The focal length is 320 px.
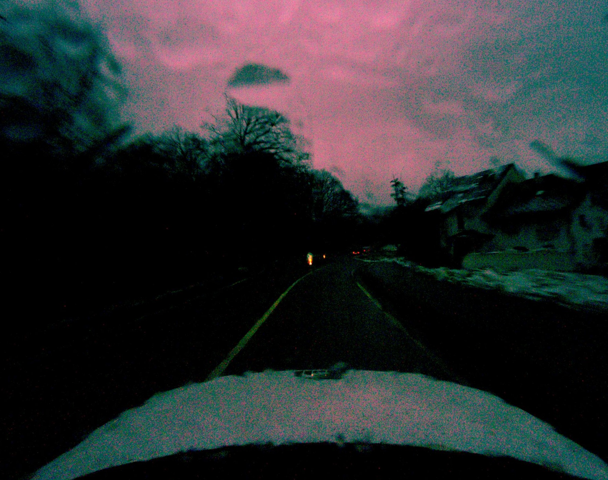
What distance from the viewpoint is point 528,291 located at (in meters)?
9.03

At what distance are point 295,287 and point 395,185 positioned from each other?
4871 centimetres

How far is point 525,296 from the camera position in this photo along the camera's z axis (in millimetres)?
7926

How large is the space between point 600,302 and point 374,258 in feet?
142

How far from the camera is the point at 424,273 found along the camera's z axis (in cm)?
1622

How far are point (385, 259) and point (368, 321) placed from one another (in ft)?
130

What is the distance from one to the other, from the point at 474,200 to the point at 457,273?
22.4m

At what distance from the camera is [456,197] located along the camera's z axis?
37047 millimetres

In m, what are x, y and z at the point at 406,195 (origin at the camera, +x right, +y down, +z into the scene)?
(19.75, -8.12, 58.51)

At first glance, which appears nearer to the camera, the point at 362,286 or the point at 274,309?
the point at 274,309

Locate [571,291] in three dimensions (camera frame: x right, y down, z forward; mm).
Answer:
(7424, 1395, 8326)

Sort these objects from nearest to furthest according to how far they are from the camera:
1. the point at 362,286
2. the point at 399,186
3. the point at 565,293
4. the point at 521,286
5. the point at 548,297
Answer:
the point at 548,297 < the point at 565,293 < the point at 521,286 < the point at 362,286 < the point at 399,186

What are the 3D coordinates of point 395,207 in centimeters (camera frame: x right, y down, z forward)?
(1785, -593, 5876)

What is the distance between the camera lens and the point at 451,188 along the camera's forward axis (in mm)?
40113

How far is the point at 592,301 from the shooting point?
7305mm

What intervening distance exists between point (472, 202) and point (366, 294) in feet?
94.7

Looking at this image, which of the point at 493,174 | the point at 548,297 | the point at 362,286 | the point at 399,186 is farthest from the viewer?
the point at 399,186

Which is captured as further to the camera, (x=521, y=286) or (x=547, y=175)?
(x=547, y=175)

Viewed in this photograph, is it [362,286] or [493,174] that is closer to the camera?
[362,286]

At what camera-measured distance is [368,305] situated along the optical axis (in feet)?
27.5

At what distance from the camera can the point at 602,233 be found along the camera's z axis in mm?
29469

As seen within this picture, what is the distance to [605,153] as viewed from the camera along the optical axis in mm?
4939

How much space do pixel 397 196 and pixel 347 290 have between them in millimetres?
50682
